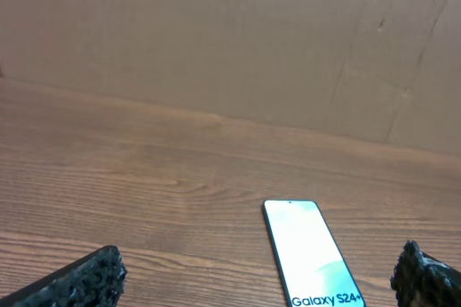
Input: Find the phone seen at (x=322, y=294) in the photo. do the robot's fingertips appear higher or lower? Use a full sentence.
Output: In the photo, the robot's fingertips appear higher than the phone seen at (x=322, y=294).
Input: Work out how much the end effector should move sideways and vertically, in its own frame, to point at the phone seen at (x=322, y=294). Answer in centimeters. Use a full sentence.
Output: To line the gripper up with the phone seen at (x=322, y=294) in its own frame, it should move 5.5 cm right and 16.3 cm down.
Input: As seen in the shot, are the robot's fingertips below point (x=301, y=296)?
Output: No.
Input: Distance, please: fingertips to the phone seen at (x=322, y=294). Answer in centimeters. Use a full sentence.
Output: From the fingertips, the distance to the phone comes to 21.0 cm.
